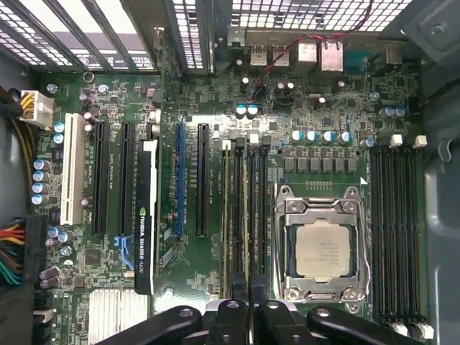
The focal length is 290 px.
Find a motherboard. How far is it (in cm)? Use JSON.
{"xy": [189, 187], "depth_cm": 23.2}
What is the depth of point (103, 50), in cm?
20.1
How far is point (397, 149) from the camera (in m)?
0.231
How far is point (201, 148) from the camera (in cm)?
22.5
